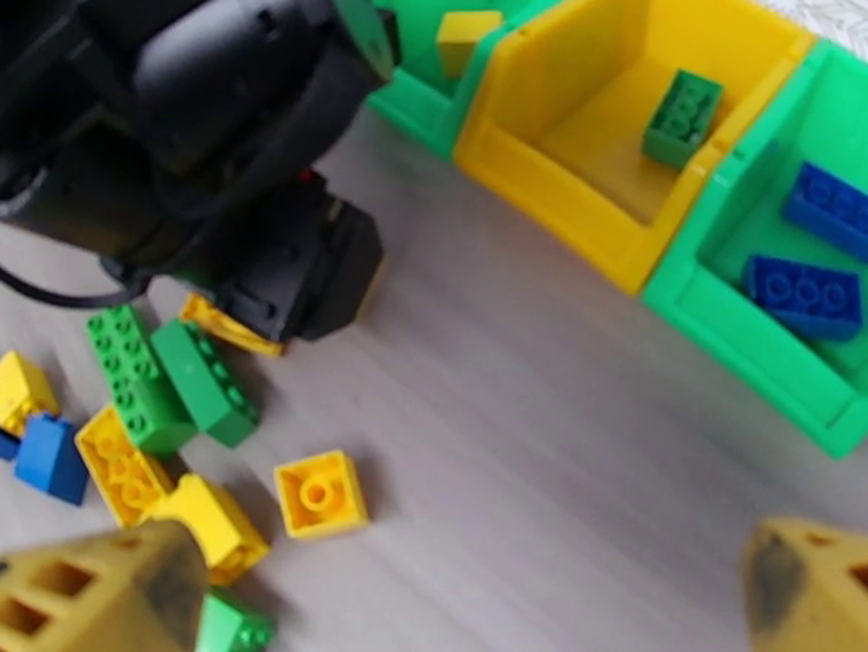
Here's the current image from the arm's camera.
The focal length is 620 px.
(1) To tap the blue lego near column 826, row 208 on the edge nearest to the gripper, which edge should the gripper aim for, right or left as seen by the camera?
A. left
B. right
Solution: A.
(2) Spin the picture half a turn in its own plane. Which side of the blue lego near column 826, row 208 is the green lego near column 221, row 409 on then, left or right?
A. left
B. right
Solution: B.
